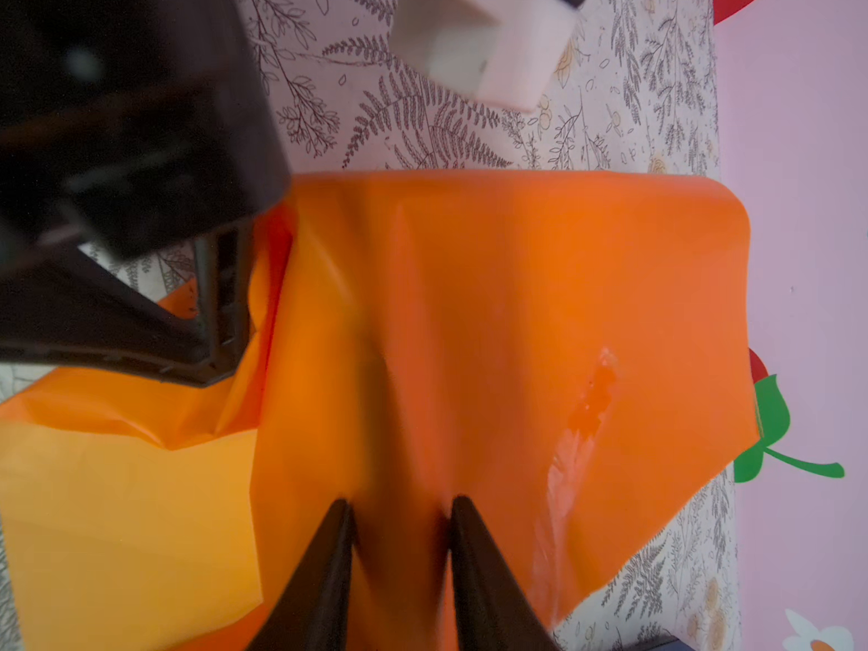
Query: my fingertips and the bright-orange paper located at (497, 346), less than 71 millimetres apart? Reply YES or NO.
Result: YES.
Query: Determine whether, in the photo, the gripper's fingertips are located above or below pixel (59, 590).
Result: Above.
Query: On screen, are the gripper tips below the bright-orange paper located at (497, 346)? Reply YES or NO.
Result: YES.
